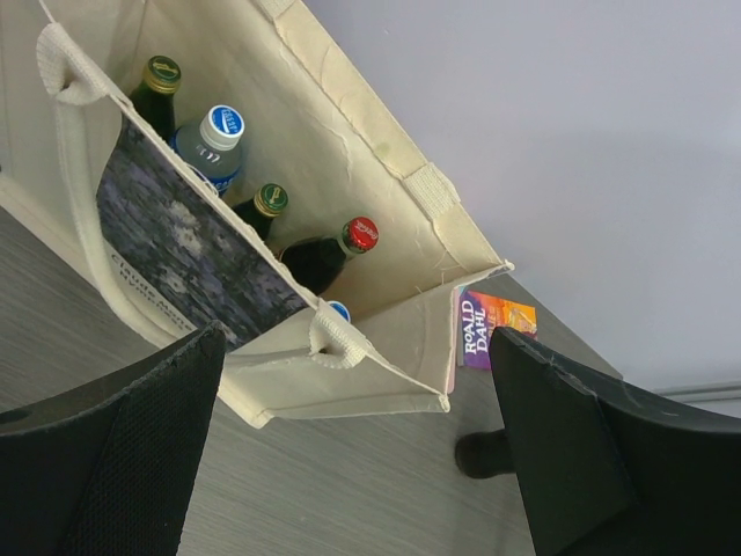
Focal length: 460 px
If the photo is revealed on screen with a downward wipe, which of the red cap at (361, 228) or the green-capped bottle at (151, 97) shows up first?
Answer: the green-capped bottle
With zero at the image's left edge, would a horizontal ruler reading at the red cap at (361, 228) exceed one at the blue-capped bottle at (206, 144)?
Answer: yes
Starting at the green-capped bottle at (151, 97) in the picture, which direction, left or right, leads horizontally to the red cap at (361, 228)?
Answer: right
Does the right side of the frame lie nearer to the green-capped bottle at (151, 97) than the left side does?
Answer: no
Would shifting the gripper slightly leftward, as seen by the camera, bring it nearer to the blue-capped bottle at (206, 144)?
Answer: yes
